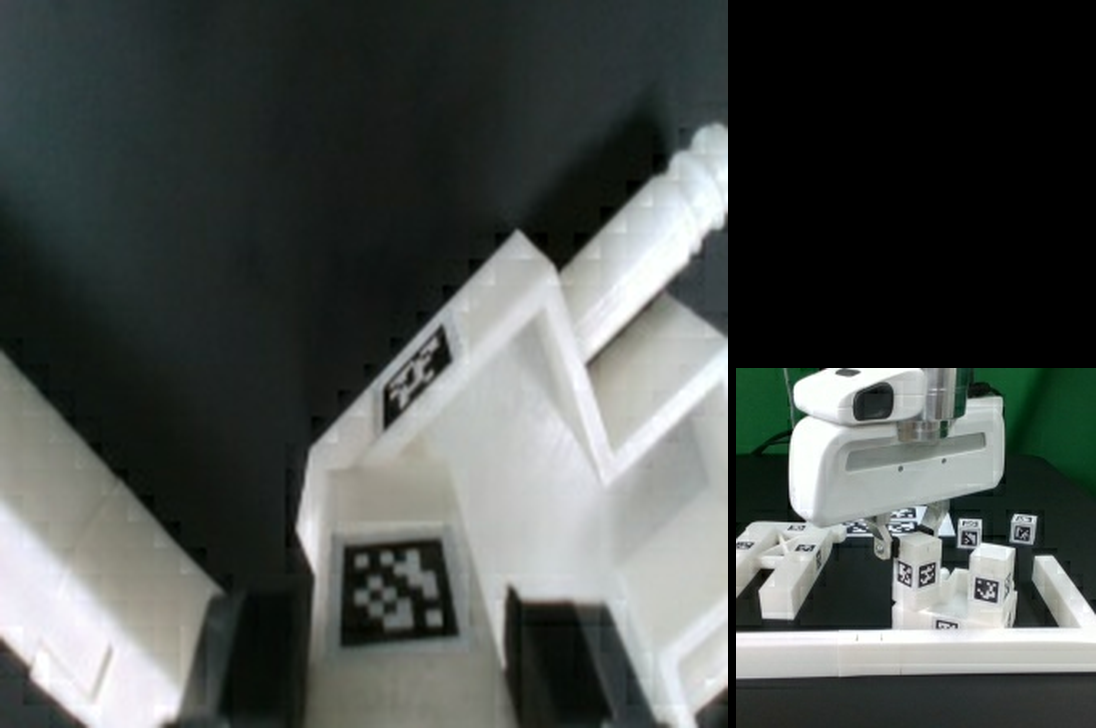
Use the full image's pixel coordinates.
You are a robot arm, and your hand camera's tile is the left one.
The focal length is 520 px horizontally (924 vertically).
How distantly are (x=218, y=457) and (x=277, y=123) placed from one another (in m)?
0.06

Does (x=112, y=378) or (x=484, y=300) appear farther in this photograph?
(x=112, y=378)

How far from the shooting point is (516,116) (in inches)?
5.58

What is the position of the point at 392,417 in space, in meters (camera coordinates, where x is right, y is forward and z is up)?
(0.006, 0.115, -0.007)

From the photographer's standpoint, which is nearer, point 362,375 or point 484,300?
point 484,300

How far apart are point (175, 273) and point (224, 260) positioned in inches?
0.57

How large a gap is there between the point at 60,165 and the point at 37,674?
0.256 ft

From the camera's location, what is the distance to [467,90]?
0.462 feet

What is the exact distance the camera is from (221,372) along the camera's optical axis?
0.509ft

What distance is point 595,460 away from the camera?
0.418 feet

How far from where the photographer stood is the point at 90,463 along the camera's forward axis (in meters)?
0.15

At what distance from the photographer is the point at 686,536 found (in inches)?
5.97

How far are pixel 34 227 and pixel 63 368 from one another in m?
0.02

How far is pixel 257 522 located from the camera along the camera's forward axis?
16.3 centimetres

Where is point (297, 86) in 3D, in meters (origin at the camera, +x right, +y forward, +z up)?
(-0.018, 0.141, 0.043)

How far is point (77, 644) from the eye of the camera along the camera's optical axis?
137 millimetres
